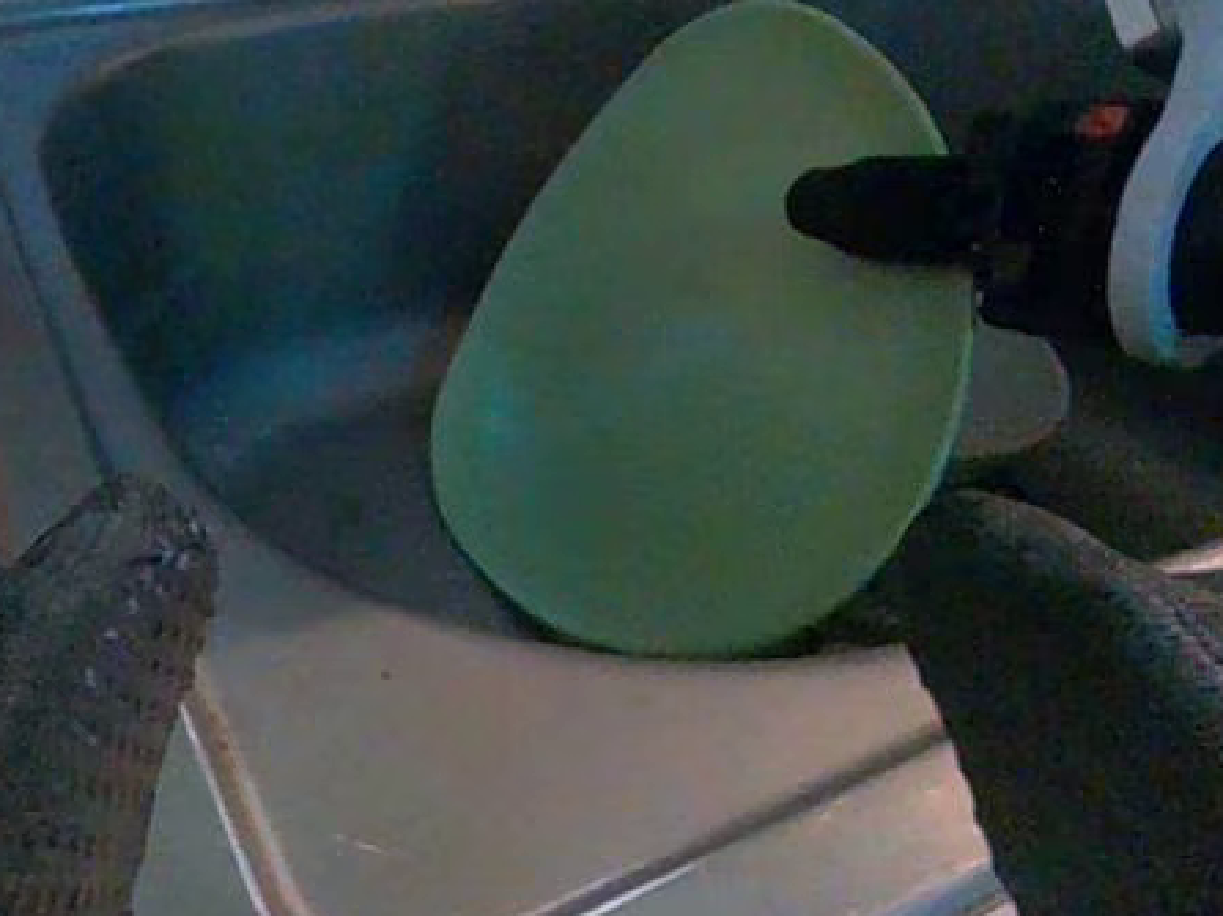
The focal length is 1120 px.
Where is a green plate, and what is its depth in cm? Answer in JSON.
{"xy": [700, 407], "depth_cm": 37.3}
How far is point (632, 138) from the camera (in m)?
0.405
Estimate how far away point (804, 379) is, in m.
0.340
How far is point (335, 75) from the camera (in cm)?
43.8
